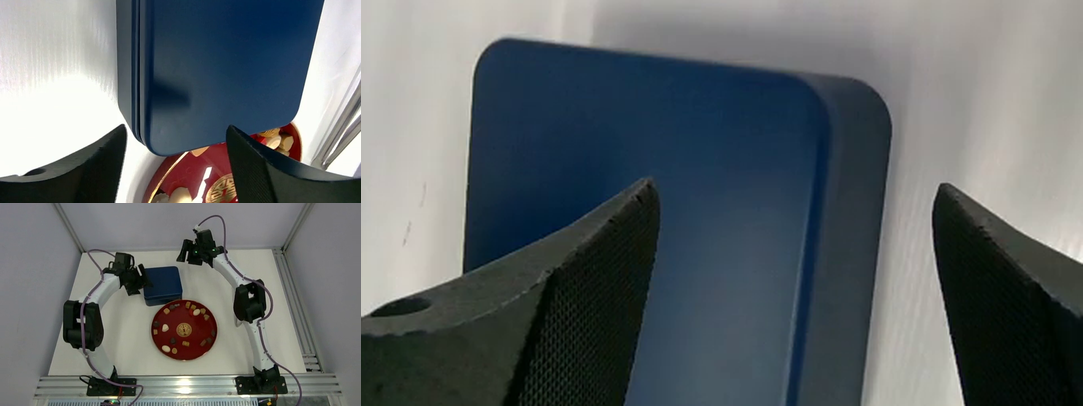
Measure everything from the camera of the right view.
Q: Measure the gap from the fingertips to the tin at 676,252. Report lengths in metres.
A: 0.10
